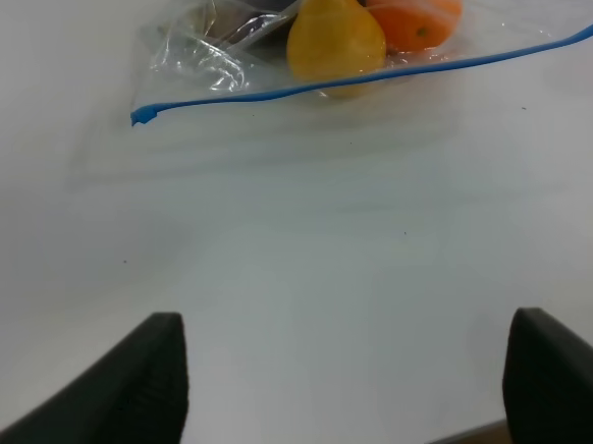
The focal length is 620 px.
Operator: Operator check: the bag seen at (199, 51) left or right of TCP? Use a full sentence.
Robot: To bring the tool in line with the bag seen at (199, 51), nudge it left.
